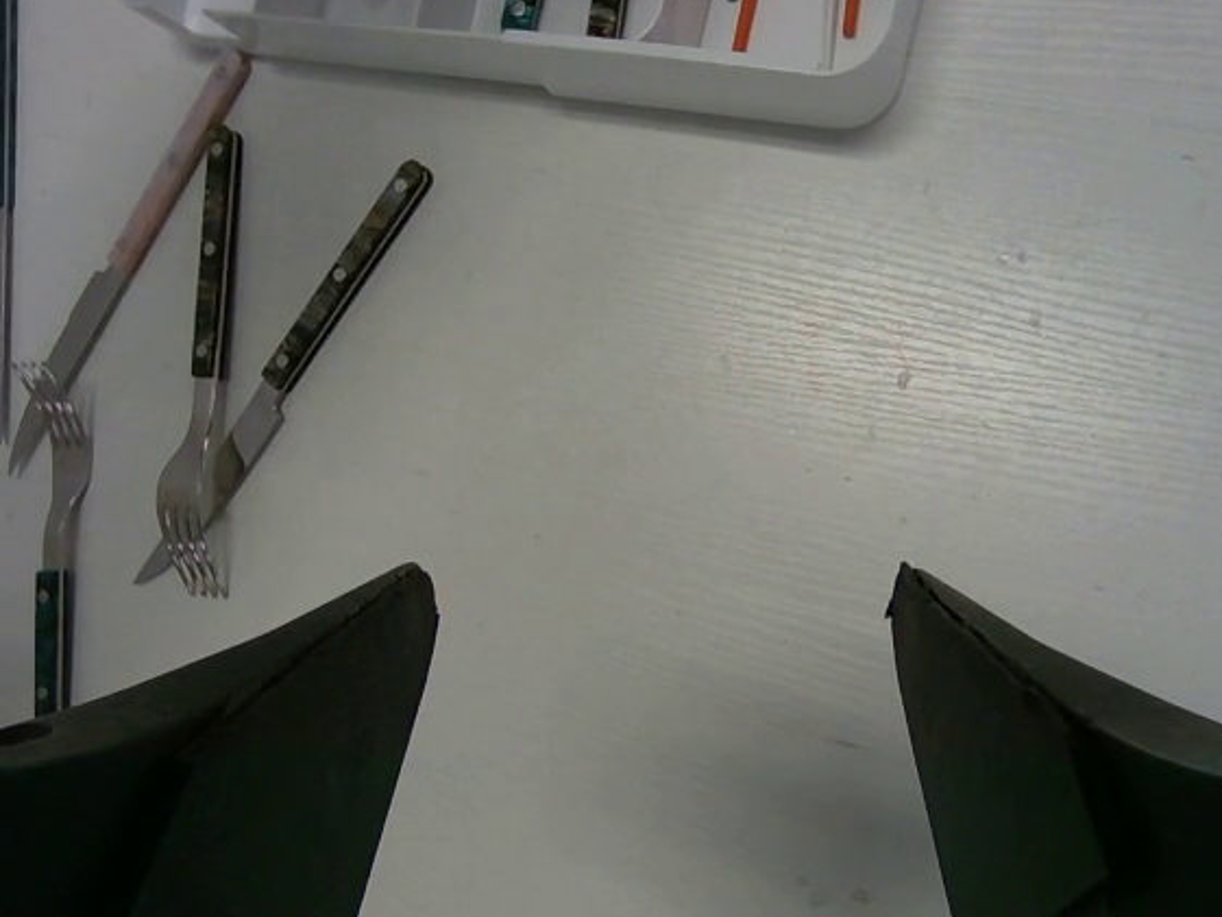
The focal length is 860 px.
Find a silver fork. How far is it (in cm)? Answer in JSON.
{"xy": [66, 425], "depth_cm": 41.1}
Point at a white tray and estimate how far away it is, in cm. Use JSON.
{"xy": [414, 27], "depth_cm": 32.6}
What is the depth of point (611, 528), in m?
0.33
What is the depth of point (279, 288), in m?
0.38
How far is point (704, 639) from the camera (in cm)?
31.5
